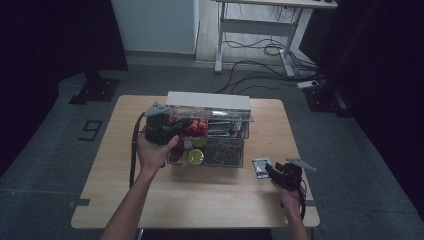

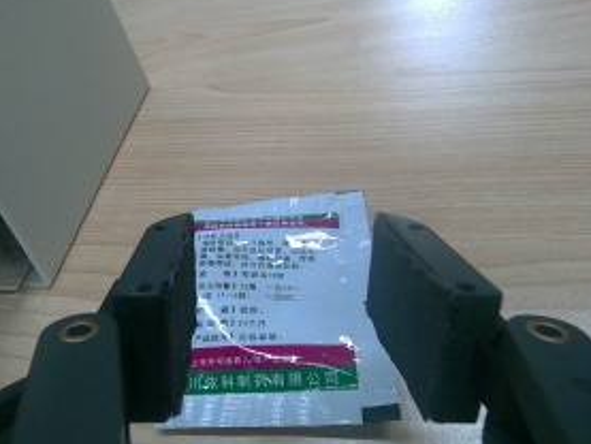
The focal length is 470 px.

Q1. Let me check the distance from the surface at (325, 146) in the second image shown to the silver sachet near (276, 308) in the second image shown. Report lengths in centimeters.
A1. approx. 8 cm

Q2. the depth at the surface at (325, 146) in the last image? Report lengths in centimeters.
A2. approx. 20 cm

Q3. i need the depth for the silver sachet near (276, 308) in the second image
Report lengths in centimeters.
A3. approx. 15 cm

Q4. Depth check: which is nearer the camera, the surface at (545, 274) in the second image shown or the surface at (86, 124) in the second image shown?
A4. the surface at (545, 274) in the second image shown

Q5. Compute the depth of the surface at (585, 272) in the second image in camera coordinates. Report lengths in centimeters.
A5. approx. 15 cm

